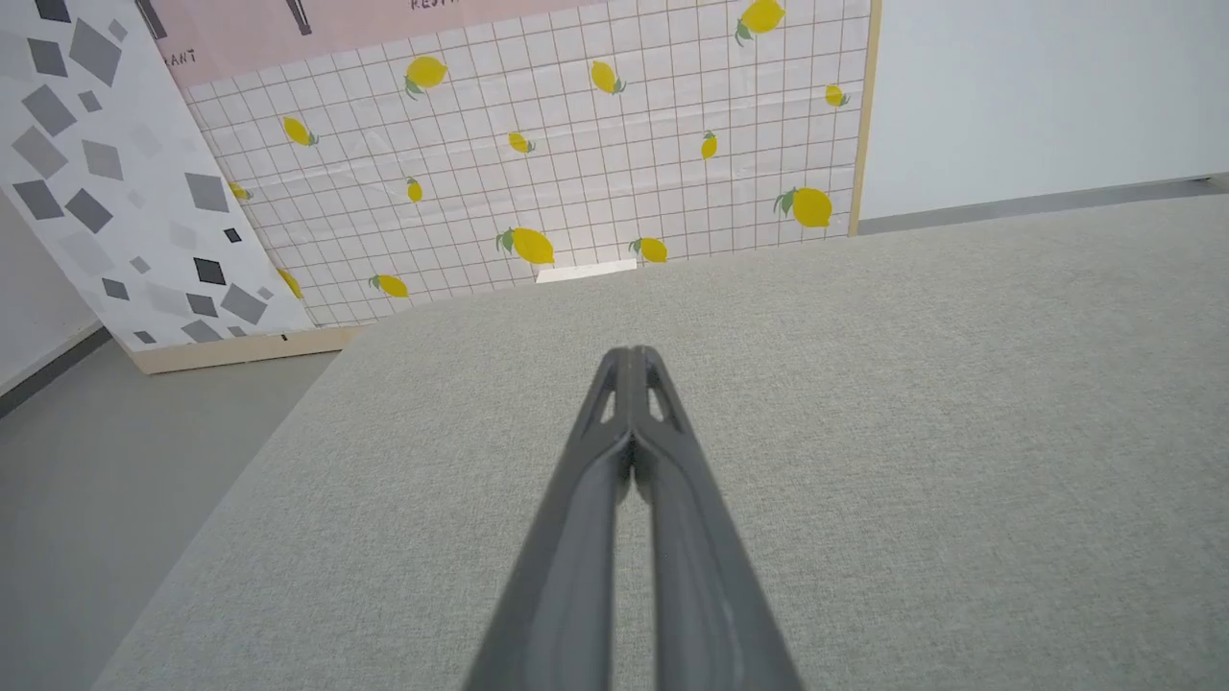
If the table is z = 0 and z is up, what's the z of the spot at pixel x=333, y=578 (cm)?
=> 0.0 centimeters
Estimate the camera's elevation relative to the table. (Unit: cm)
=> 23.4 centimeters
